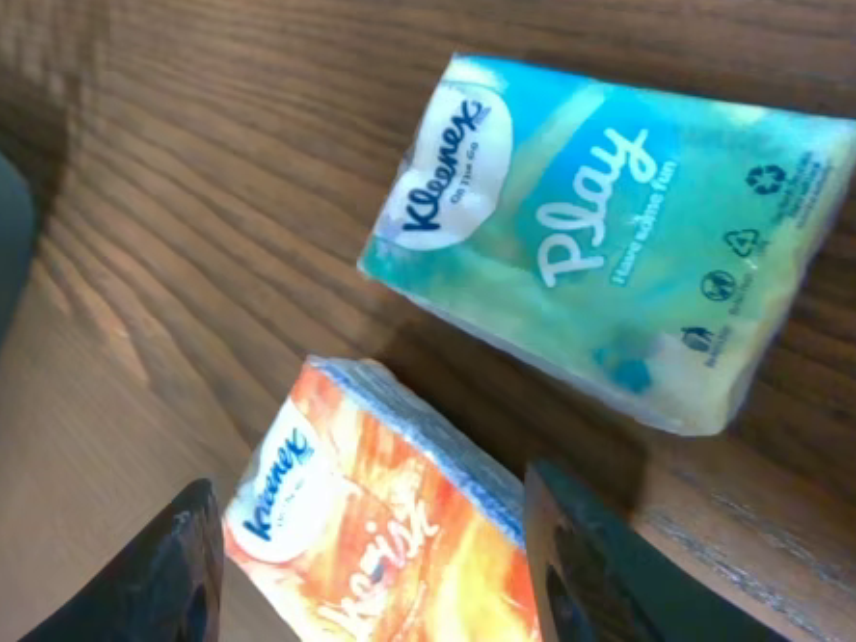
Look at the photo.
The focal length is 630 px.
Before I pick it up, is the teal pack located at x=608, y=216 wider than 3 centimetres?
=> yes
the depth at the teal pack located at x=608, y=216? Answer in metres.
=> about 0.104 metres
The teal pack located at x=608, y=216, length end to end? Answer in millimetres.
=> about 73 millimetres
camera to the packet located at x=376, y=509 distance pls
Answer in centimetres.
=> about 12.5 centimetres
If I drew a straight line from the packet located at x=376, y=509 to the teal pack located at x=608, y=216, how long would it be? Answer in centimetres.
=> about 7.1 centimetres
